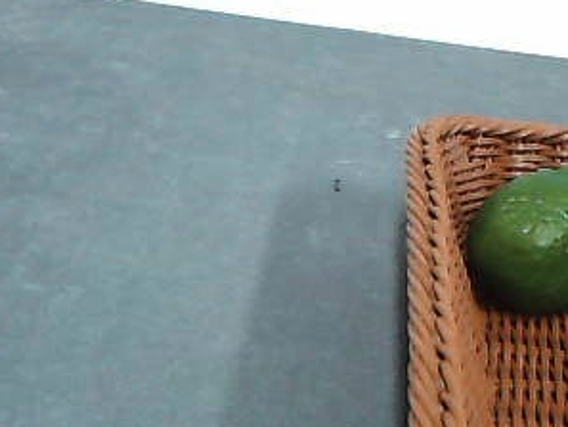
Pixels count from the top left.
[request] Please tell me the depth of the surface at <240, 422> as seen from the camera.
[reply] Maybe 30.4 cm.
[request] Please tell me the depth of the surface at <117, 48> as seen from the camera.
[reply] Maybe 64.1 cm.
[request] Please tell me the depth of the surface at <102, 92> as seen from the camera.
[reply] Maybe 56.5 cm.
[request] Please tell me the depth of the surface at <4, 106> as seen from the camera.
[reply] Maybe 53.1 cm.
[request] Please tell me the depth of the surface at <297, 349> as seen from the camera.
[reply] Maybe 34.3 cm.
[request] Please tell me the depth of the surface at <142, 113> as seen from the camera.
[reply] Maybe 53.8 cm.
